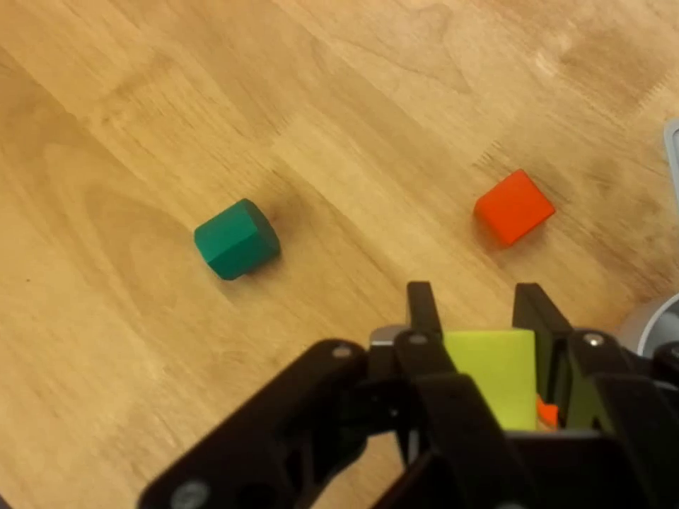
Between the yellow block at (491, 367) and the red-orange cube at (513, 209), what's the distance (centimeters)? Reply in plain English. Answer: It comes to 17.0 cm.
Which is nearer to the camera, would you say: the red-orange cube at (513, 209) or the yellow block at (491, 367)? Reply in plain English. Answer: The nearer one is the yellow block.
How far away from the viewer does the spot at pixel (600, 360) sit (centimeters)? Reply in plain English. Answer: Depth: 11.2 cm.
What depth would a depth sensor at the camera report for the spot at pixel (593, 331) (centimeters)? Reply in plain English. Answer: The camera is 12.5 cm from the spot at pixel (593, 331).
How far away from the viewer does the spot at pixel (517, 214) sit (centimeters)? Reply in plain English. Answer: About 29.0 cm from the camera.
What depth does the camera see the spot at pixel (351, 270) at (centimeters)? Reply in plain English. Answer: 33.5 cm, roughly.
